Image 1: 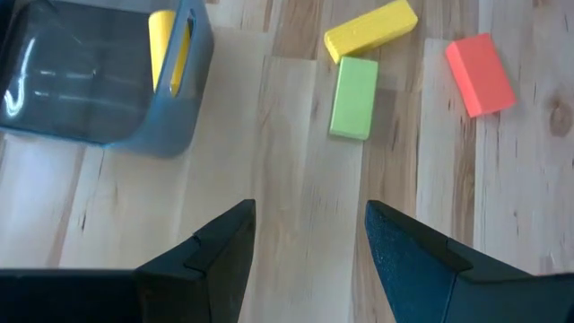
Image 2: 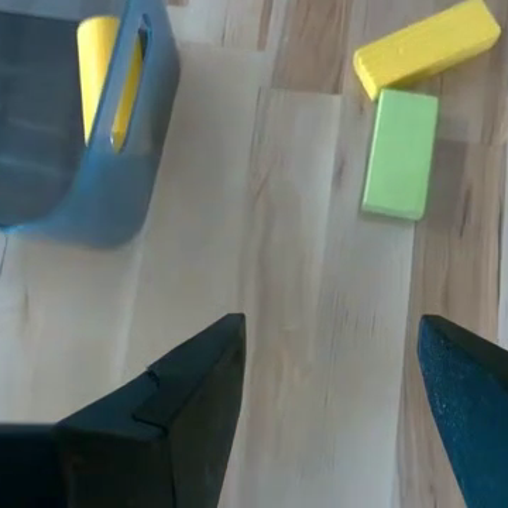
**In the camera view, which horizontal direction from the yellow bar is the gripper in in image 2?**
left

